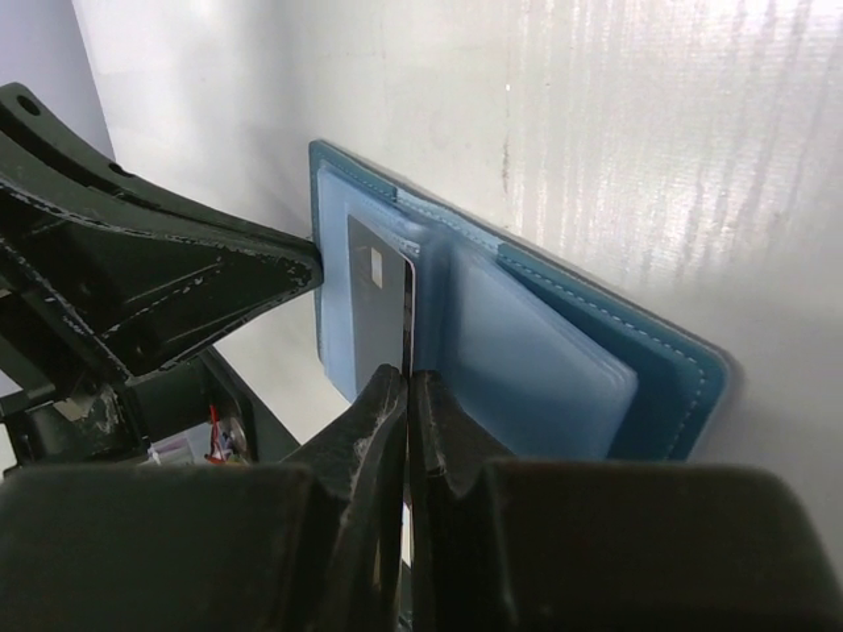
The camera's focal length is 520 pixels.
(1) How far forward of the tool tip is the dark grey credit card, along the tool axis? (in centimetres)
Solution: 2.8
(2) State the lateral offset of the dark grey credit card with respect to the gripper tips. (in centimetres)
Solution: left by 0.8
(3) from the fingertips, is the card holder at (x=572, y=374) under 10 cm away
Answer yes or no.
Solution: yes
